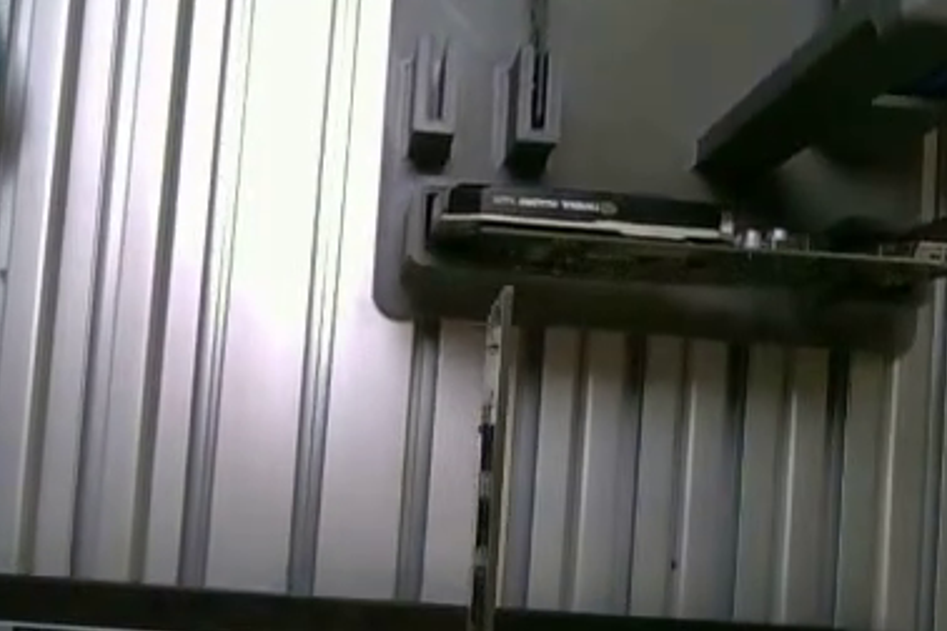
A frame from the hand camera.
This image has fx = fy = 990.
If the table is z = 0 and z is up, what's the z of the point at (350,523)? 0.0 centimeters
